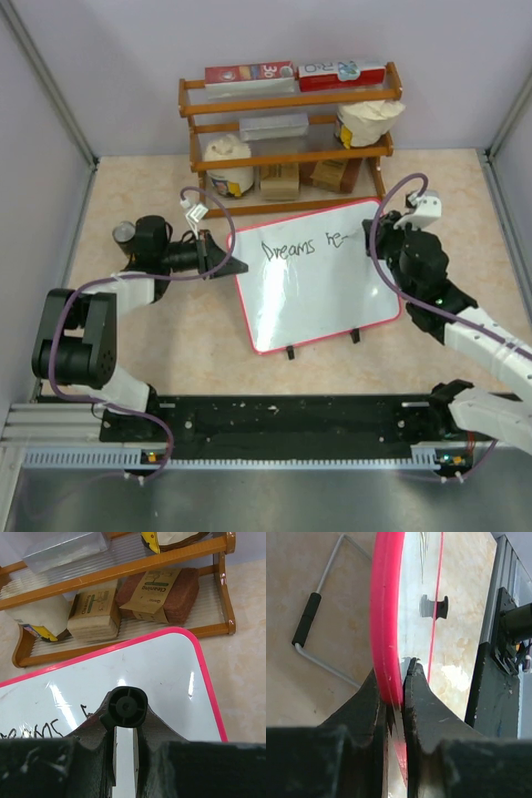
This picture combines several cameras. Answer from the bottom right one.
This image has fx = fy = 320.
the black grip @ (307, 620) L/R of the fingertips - left
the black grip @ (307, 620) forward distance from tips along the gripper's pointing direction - 3.9 inches
